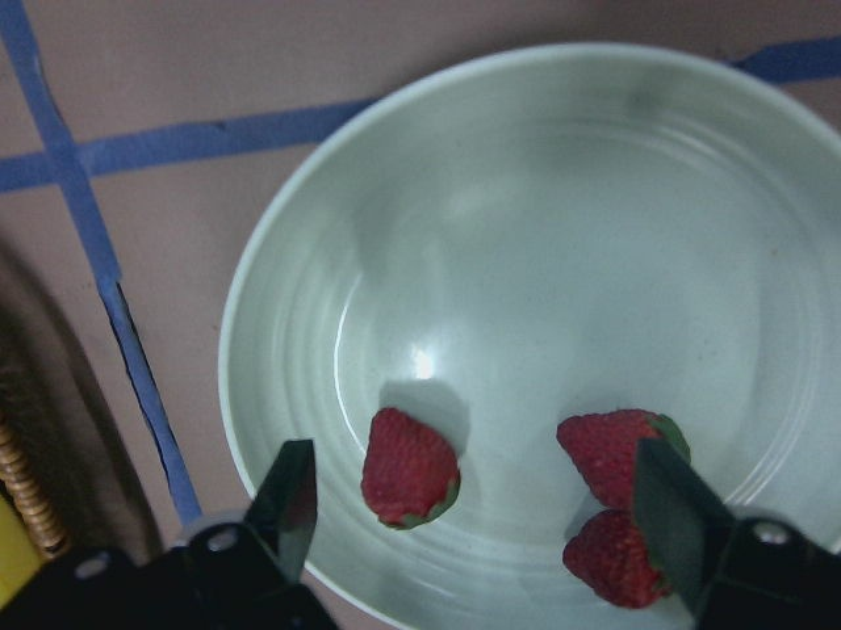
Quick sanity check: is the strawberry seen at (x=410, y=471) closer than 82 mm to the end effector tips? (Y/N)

Y

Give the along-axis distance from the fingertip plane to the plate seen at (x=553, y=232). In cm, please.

About 2.7 cm, forward only.

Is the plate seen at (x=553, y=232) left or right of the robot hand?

Confirmed: right.

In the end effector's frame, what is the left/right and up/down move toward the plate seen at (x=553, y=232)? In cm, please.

Move the gripper 2.3 cm to the right and 5.7 cm up.

